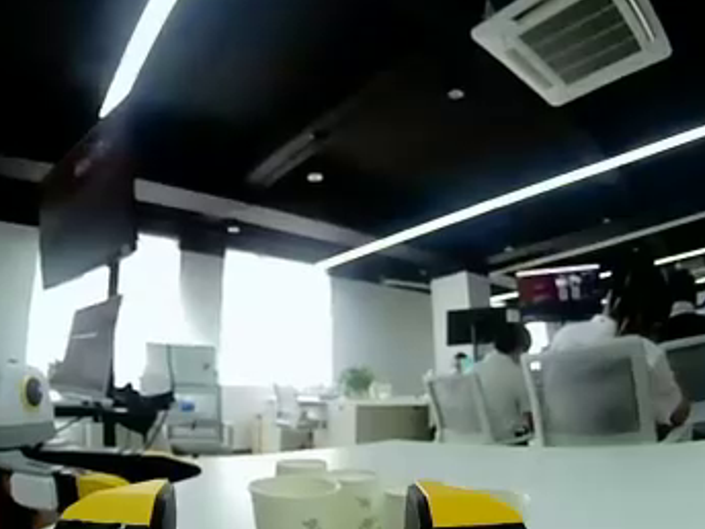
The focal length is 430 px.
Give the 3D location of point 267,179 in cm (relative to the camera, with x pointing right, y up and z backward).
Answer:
(-81.9, 84.4, -416.8)

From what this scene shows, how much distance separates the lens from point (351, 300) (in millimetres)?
6485

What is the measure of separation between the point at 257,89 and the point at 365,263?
381.0 cm

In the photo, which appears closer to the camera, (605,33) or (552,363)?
(552,363)

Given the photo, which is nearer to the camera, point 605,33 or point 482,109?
point 605,33

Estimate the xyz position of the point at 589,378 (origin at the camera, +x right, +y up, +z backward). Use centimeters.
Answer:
(71.5, -31.8, -112.4)

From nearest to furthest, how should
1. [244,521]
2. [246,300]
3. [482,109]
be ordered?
[244,521], [482,109], [246,300]

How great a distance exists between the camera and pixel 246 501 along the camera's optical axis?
0.515 meters

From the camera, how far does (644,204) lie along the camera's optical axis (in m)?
4.486

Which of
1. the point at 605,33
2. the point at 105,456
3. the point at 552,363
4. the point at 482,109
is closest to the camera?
the point at 105,456

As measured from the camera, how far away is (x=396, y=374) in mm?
6532

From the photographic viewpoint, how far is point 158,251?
4.938 meters

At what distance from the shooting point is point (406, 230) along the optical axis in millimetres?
5122

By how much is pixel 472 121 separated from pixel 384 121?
28.29 inches

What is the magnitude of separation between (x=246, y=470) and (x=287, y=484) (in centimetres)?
46.2

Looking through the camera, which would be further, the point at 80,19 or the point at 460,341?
the point at 460,341

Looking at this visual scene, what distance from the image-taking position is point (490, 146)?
3635 mm

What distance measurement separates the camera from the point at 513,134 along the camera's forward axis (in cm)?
342.0

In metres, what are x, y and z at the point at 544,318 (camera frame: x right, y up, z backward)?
(1.299, -0.342, -2.713)

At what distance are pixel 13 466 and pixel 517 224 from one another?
18.535 feet

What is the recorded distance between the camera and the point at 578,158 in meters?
3.687

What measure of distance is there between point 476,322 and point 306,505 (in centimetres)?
384.7

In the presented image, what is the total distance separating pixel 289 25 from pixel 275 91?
2.216 feet
